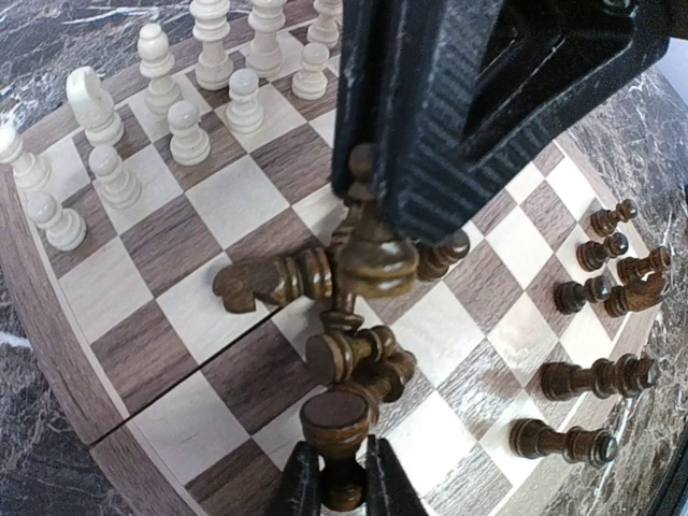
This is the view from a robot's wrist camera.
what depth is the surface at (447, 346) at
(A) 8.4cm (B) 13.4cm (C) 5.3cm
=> (B)
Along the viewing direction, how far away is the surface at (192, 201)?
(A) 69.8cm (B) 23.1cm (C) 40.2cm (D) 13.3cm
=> (D)
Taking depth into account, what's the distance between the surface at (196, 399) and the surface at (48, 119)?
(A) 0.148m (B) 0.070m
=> (A)
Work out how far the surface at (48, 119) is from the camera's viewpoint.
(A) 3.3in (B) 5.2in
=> (B)
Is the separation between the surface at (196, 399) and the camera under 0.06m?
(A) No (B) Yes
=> (A)
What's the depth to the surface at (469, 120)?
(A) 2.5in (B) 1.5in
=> (A)
